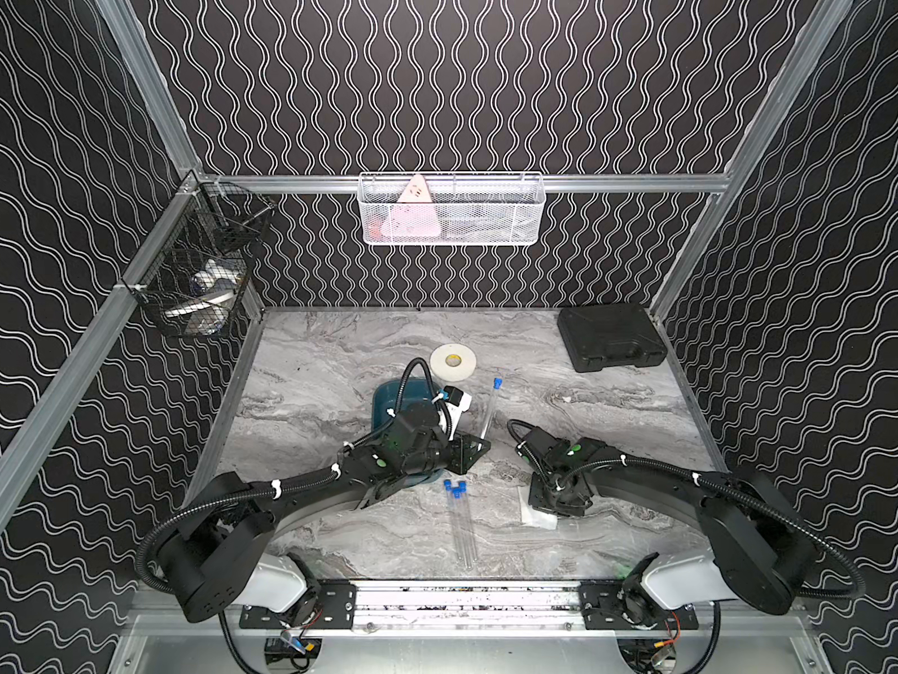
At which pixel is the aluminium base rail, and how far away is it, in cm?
(377, 608), 76.8 cm
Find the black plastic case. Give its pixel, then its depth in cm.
(598, 336), 109.8 cm
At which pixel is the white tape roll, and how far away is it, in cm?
(453, 362), 110.9 cm
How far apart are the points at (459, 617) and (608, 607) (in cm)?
26.9
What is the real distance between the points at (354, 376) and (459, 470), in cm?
47.1
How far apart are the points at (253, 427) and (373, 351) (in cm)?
35.1
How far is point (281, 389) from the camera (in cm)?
106.6
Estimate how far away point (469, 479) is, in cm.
91.4
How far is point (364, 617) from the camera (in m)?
0.75
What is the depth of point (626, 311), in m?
1.15
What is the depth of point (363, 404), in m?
1.03
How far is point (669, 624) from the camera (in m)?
0.74
